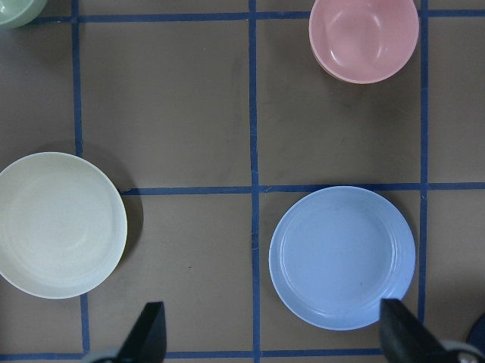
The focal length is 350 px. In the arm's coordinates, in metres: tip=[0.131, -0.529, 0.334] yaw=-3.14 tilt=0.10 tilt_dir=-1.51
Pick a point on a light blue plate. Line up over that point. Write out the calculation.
Light blue plate: pixel (342, 256)
Going straight down, the gripper lands at: (255, 223)
Error right in the image ≈ 0.124 m
Error up in the image ≈ -0.049 m
Image right, in the arm's axes = (cos(yaw), sin(yaw)) = (cos(-3.14), sin(-3.14)) = (-1.000, -0.002)
Image up, in the arm's axes = (-sin(yaw), cos(yaw)) = (0.002, -1.000)
Move = error right · image right + error up · image up = 0.124 · (-1.000, -0.002) + (-0.049) · (0.002, -1.000) = (-0.124, 0.049) m
New position = tip + move = (0.131, -0.529) + (-0.124, 0.049) = (0.007, -0.480) m
Distance to move = √((-0.124)² + 0.049²) = 0.133 m
Already lined up (within 0.02 m)? 0.133 ≥ 0.02, so no
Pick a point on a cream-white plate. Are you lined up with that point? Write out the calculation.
Cream-white plate: pixel (61, 224)
Going straight down, the gripper lands at: (255, 223)
Error right in the image ≈ -0.273 m
Error up in the image ≈ 0.003 m
Image right, in the arm's axes = (cos(yaw), sin(yaw)) = (cos(-3.14), sin(-3.14)) = (-1.000, -0.002)
Image up, in the arm's axes = (-sin(yaw), cos(yaw)) = (0.002, -1.000)
Move = error right · image right + error up · image up = -0.273 · (-1.000, -0.002) + 0.003 · (0.002, -1.000) = (0.273, -0.002) m
New position = tip + move = (0.131, -0.529) + (0.273, -0.002) = (0.404, -0.531) m
Distance to move = √(0.273² + (-0.002)²) = 0.273 m
Lined up (within 0.02 m)? 0.273 ≥ 0.02, so no
